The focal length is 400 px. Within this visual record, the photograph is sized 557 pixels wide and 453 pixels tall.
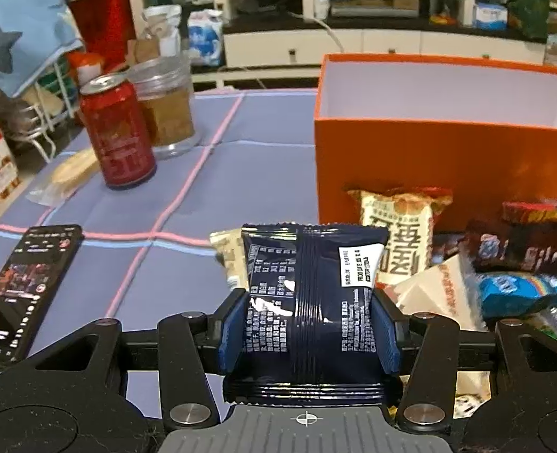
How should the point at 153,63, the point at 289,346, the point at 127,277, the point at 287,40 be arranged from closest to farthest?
the point at 289,346 < the point at 127,277 < the point at 153,63 < the point at 287,40

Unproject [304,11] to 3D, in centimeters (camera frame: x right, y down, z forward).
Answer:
(9.2, -86.1, 143.2)

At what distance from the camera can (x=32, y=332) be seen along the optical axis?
0.858ft

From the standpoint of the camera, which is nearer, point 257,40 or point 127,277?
point 127,277

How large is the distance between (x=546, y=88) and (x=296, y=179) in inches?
12.05

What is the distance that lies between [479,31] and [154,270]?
1569 millimetres

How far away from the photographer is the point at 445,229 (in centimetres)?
30.5

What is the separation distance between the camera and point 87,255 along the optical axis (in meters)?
0.334

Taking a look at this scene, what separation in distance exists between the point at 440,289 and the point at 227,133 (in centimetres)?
35.5

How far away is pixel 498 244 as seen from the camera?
218 millimetres

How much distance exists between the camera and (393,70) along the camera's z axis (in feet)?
1.254

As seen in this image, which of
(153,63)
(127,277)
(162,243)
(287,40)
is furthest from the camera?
(287,40)

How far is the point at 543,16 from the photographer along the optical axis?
115.7 cm

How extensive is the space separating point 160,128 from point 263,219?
179 millimetres

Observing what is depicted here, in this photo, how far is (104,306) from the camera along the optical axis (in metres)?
0.286

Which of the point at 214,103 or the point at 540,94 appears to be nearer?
the point at 540,94

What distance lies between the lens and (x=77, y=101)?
4.260 ft

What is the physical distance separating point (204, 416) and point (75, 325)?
25.7cm

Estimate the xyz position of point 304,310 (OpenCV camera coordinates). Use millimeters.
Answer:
(9, 28, 132)

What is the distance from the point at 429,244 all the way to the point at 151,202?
267mm

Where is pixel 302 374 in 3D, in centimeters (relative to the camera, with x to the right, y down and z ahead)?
(0.7, 4.7, 12.1)

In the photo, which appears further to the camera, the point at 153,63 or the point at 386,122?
the point at 153,63

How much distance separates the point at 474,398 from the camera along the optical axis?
0.546 feet
